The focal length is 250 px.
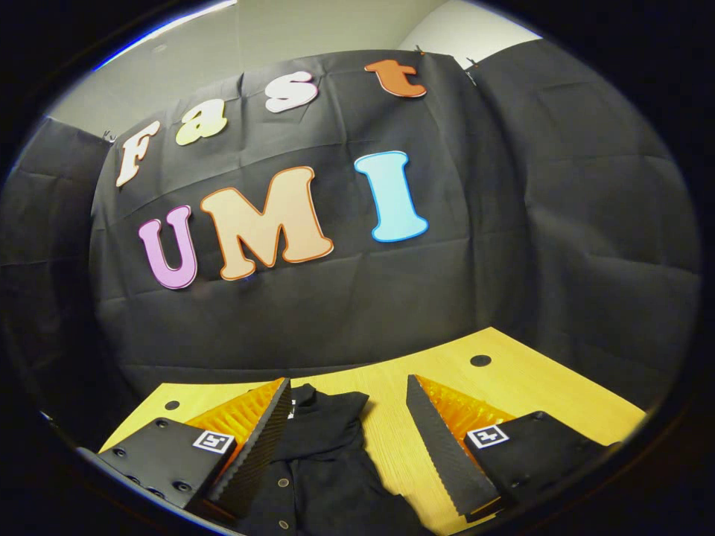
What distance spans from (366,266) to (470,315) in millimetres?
366

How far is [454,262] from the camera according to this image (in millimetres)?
673

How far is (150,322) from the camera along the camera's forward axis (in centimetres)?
64.1

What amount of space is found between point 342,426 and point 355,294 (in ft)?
1.33

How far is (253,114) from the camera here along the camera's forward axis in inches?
24.37

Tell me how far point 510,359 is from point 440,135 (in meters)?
0.75

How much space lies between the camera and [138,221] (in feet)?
2.04

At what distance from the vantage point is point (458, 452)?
0.197ft

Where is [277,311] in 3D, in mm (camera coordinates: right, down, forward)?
(-228, 138, 667)

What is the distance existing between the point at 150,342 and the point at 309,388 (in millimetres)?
699

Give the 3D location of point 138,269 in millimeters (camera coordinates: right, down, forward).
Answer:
(-798, -21, 634)

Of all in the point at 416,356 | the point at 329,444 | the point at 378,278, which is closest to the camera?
the point at 329,444

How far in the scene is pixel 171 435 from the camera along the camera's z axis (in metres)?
0.05

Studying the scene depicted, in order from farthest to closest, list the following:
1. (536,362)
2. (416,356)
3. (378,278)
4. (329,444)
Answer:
(378,278), (416,356), (536,362), (329,444)

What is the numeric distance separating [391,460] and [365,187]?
0.70 metres

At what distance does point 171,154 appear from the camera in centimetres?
60.9

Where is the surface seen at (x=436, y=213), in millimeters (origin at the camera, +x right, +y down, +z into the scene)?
(225, -181, 664)

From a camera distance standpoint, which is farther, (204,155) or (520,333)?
(520,333)

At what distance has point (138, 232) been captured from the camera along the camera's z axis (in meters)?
0.62

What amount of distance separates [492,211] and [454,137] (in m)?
0.30

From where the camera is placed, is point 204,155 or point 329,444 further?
point 204,155

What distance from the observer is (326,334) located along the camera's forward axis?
0.68 meters
